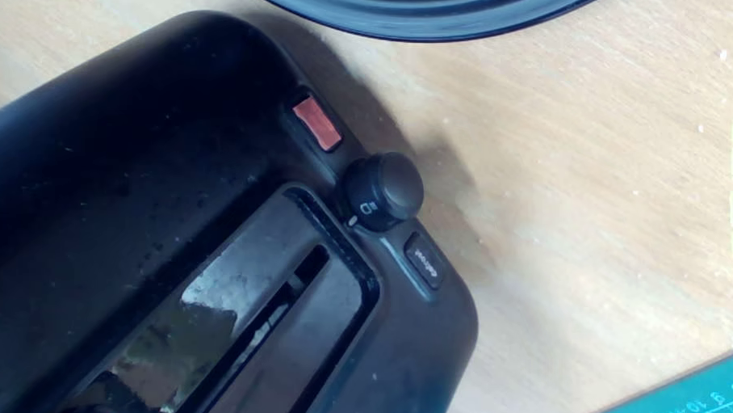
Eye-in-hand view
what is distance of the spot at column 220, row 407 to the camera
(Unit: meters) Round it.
About 0.21 m
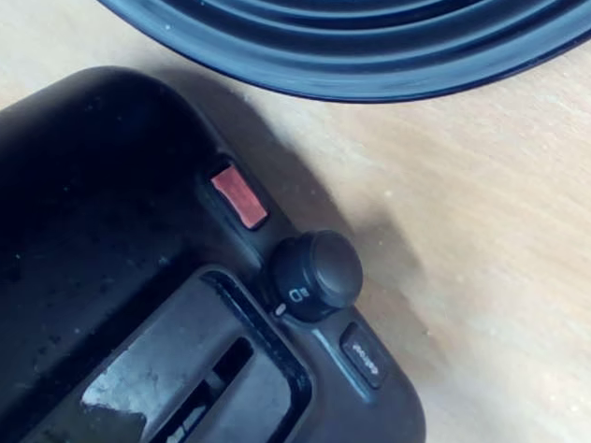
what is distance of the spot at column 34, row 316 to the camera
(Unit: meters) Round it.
About 0.21 m
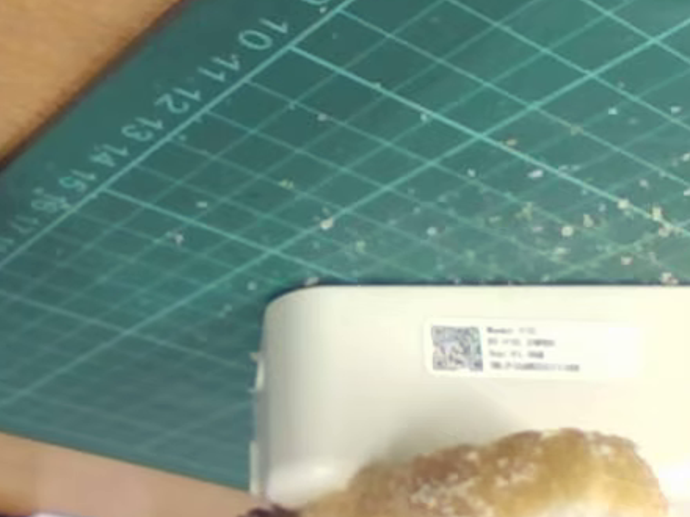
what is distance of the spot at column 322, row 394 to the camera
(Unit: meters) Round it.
About 0.34 m
